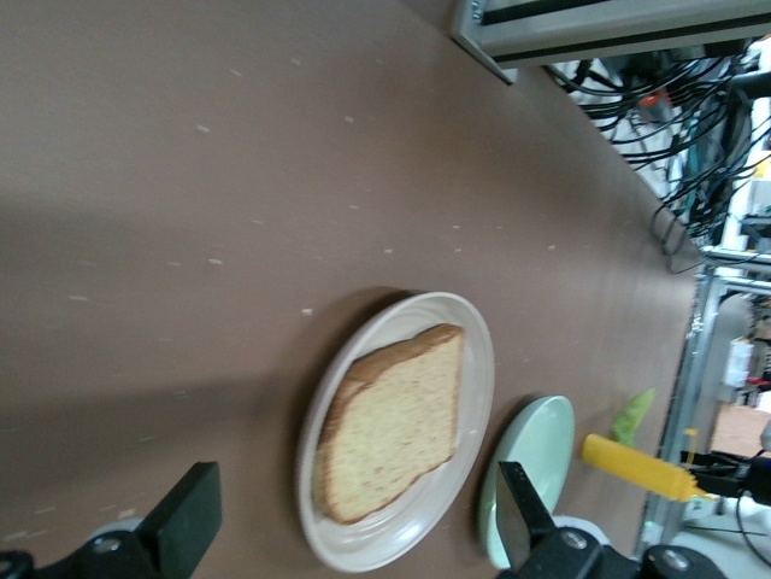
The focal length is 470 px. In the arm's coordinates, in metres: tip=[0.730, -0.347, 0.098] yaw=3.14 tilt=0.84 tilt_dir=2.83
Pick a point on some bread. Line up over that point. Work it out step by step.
Bread: pixel (392, 419)
Going straight down, the gripper lands at: (214, 377)
Gap right in the image ≈ 0.111 m
Gap up in the image ≈ -0.071 m
Image right, in the arm's axes = (cos(yaw), sin(yaw)) = (cos(3.14), sin(3.14)) = (-1.000, 0.002)
Image up, in the arm's axes = (-sin(yaw), cos(yaw)) = (-0.002, -1.000)
Move = gap right * image right + gap up * image up = 0.111 * (-1.000, 0.002) + (-0.071) * (-0.002, -1.000) = (-0.111, 0.071) m
Target = tip + move = (0.730, -0.347) + (-0.111, 0.071) = (0.619, -0.276) m
Distance to move = sqrt((-0.111)^2 + 0.071^2) = 0.132 m
Lined up to begin with (within 0.02 m)? 0.132 >= 0.02, so no
